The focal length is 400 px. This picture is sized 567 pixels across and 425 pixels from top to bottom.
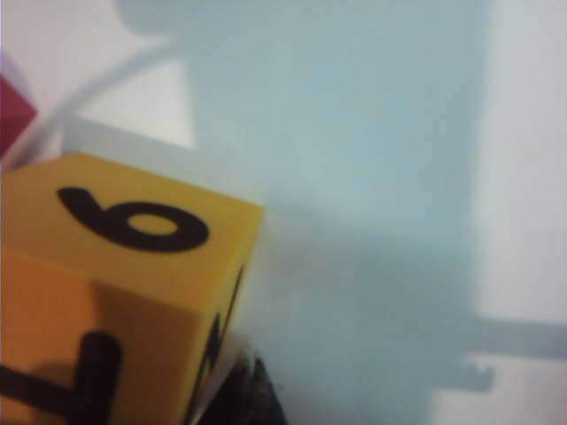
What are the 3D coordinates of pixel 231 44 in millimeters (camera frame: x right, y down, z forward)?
(-13, -38, 91)

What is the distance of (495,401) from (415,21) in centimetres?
10.1

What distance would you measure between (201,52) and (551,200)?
87mm

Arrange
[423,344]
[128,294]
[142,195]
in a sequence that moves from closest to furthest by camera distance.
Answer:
[128,294] → [142,195] → [423,344]

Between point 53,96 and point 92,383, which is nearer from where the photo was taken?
point 92,383

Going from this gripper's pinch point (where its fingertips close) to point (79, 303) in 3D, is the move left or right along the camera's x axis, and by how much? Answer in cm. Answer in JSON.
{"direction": "left", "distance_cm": 2.0}

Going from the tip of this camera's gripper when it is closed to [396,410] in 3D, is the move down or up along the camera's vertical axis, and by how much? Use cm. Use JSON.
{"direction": "down", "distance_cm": 2.0}

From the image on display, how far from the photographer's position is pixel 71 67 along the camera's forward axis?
0.317 ft

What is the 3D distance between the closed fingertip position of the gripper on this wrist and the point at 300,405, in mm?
33

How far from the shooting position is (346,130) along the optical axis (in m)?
0.09

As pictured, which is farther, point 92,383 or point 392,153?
point 392,153

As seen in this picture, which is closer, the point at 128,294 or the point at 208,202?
the point at 128,294

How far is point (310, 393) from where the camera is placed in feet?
0.39

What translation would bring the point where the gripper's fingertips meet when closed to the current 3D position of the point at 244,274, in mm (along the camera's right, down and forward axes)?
(-2, -21, 5)

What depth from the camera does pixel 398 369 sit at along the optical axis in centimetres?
11.2

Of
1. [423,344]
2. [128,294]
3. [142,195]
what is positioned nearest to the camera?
[128,294]

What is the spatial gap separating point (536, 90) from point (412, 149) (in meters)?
0.03

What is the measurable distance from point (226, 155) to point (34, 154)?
0.166 feet

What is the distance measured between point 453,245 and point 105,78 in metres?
0.09

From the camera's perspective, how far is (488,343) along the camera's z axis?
106 millimetres

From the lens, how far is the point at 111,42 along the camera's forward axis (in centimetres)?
9.4

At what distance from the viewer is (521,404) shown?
11.0 centimetres

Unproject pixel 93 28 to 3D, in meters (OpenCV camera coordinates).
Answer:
(-0.045, -0.042, 0.093)

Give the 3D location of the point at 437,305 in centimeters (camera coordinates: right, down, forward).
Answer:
(3.8, 2.4, 10.5)

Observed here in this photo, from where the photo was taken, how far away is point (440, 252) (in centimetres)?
10.0

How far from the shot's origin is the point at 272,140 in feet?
0.32

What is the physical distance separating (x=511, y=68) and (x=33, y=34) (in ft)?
0.36
